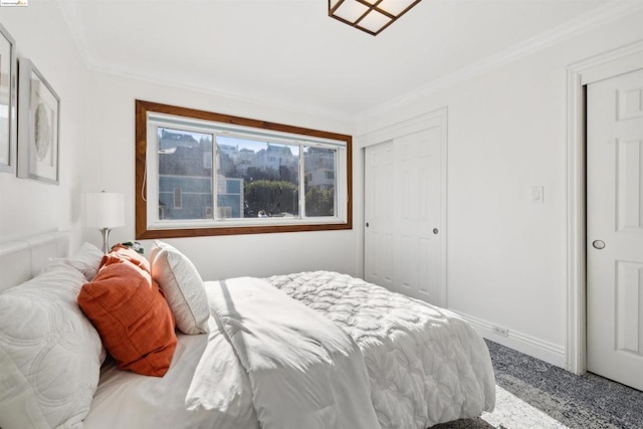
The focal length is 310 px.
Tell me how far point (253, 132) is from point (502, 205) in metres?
2.73

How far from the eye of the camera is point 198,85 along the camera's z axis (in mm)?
3238

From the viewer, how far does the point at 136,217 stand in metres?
2.99

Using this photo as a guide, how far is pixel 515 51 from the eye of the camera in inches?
101

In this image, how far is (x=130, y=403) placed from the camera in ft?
3.15

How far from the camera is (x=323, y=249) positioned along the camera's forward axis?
410 cm

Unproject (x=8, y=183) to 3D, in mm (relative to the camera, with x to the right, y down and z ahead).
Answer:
(-1227, -122, 1206)

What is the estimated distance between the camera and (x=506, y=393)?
1931 millimetres

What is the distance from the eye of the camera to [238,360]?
1215 mm

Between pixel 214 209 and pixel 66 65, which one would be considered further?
pixel 214 209

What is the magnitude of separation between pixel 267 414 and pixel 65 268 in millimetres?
1015

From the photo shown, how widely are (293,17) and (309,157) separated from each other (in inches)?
82.4

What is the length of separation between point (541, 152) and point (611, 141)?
410 mm

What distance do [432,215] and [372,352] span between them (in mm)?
2314

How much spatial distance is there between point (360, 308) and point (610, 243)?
1.82 meters

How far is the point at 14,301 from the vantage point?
0.80 meters

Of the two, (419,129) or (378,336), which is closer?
(378,336)

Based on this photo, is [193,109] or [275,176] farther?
[275,176]

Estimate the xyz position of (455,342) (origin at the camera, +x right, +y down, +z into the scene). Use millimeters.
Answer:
(683, 650, 1566)

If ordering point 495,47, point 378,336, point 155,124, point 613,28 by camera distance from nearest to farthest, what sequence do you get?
1. point 378,336
2. point 613,28
3. point 495,47
4. point 155,124

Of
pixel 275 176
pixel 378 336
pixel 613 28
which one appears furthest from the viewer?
pixel 275 176

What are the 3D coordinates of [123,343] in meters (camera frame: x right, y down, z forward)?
(-0.70, 0.45, 1.09)

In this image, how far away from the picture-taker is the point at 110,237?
2.87 metres
